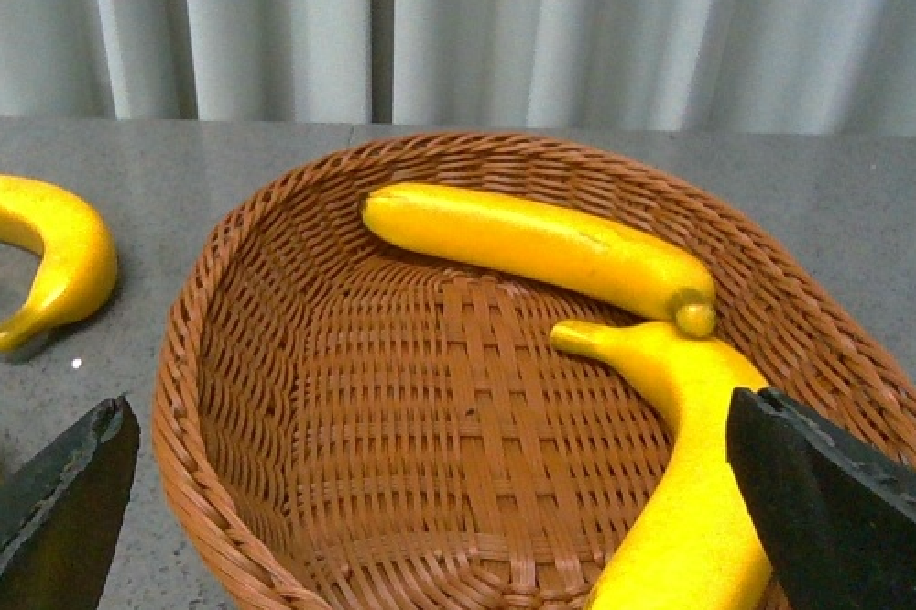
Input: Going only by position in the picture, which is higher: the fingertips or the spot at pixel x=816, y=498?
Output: The fingertips
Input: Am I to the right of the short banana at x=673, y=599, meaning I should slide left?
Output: No
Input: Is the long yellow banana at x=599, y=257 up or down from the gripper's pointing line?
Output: down
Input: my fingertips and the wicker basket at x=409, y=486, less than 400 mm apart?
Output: Yes
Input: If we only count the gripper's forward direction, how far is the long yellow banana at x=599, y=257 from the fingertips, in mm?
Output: 218
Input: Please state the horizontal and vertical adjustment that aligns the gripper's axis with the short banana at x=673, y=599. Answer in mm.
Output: right 76, down 104
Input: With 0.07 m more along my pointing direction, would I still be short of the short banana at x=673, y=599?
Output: No
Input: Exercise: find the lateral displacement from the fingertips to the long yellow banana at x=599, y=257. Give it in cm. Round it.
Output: right 11
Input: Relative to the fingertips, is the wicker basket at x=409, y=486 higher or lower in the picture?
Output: Lower
